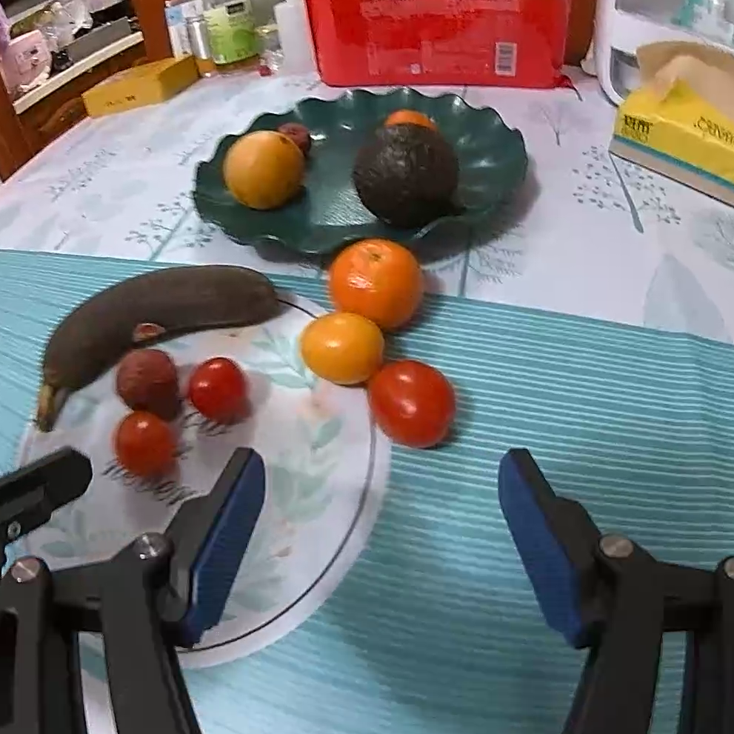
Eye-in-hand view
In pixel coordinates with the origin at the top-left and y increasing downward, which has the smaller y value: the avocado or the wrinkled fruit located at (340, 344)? the avocado
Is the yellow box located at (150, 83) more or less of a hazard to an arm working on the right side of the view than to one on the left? less
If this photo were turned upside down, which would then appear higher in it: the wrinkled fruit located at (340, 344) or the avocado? the wrinkled fruit
